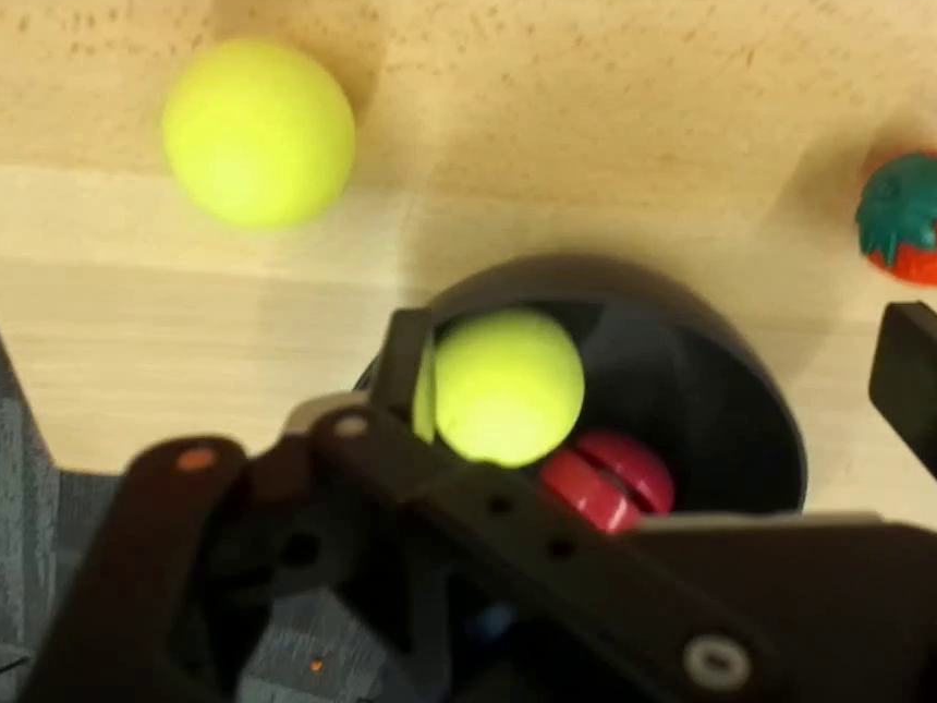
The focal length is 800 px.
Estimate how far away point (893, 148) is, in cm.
27.4
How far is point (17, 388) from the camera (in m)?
1.554
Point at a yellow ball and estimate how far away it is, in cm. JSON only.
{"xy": [257, 112], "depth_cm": 23.3}
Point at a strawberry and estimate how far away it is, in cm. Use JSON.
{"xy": [931, 210], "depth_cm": 24.5}
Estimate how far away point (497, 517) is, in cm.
8.6
